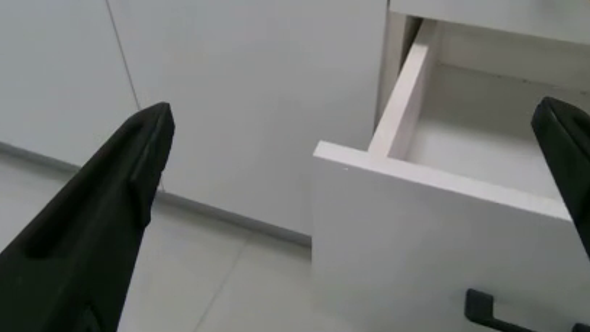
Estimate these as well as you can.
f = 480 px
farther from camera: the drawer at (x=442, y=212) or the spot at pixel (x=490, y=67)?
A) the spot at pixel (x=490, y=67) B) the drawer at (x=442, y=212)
A
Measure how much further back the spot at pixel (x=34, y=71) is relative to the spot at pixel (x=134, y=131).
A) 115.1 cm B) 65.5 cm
B
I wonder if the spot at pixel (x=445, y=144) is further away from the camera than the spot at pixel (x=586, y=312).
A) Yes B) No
A
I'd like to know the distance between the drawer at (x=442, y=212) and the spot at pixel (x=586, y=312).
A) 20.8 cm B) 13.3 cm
B
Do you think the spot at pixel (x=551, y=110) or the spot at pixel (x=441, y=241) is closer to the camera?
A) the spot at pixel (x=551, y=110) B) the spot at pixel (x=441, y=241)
A
